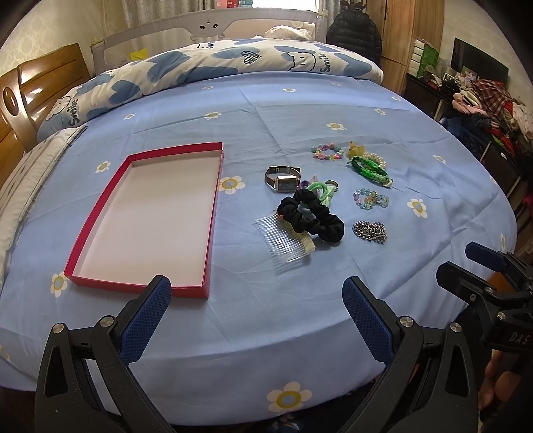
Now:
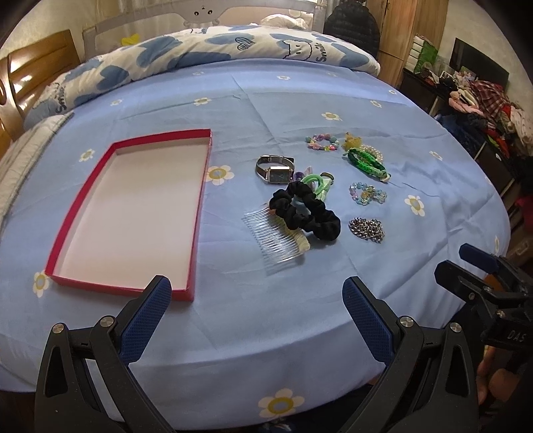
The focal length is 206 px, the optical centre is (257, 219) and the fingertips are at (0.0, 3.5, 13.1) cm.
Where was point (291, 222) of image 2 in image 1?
[297, 226]
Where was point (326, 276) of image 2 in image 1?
[330, 275]
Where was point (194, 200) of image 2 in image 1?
[208, 208]
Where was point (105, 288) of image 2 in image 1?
[125, 287]
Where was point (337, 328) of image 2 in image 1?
[342, 323]
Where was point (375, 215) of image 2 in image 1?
[378, 218]
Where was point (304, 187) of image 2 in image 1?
[309, 193]
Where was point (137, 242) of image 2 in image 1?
[154, 246]
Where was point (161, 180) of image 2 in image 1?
[176, 190]
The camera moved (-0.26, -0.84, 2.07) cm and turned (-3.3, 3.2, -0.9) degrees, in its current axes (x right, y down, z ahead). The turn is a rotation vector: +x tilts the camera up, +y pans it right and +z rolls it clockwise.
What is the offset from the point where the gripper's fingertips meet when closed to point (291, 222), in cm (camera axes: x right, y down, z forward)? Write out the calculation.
Same point in image 1: (297, 226)
Lens distortion: small
Corrected for the turn = (297, 226) rotated by (3.3, -3.2, 0.9) degrees = (285, 215)
Shift in y = 215 - 222 = -7 px, too small to triangulate
Estimated depth: about 22.0 cm
Right of the camera = (x - centre x) * depth / focal length = (291 - 257) * 22.0 / 206 = 3.6 cm
Down from the camera = (y - centre y) * depth / focal length = (222 - 219) * 22.0 / 206 = 0.3 cm
From the fingertips = (right, down, depth) - fingertips = (3.6, 0.3, 22.0) - (0.0, 3.5, 13.1) = (3.6, -3.2, 8.9) cm
Would closing now pinch that exact spot? no
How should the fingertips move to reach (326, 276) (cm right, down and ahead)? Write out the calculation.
Same point in image 1: (330, 275)
Lens distortion: small
Corrected for the turn = (330, 275) rotated by (3.3, -3.2, 0.9) degrees = (316, 263)
Shift in y = 263 - 276 = -13 px
Pixels from centre = 263 - 219 = 44 px
Depth = (focal length * move down - pixels from centre * move ahead) / shift = (206 * (-0.84) - 44 * 2.07) / (-13) = (-173.04 - 91.08) / (-13) = -264.12 / (-13) = 20.3 cm
Right of the camera: about 7.3 cm
Down from the camera: about 6.1 cm
From the fingertips = (right, down, depth) - fingertips = (7.3, 6.1, 20.3) - (0.0, 3.5, 13.1) = (7.3, 2.6, 7.2) cm
Would closing now pinch that exact spot? no
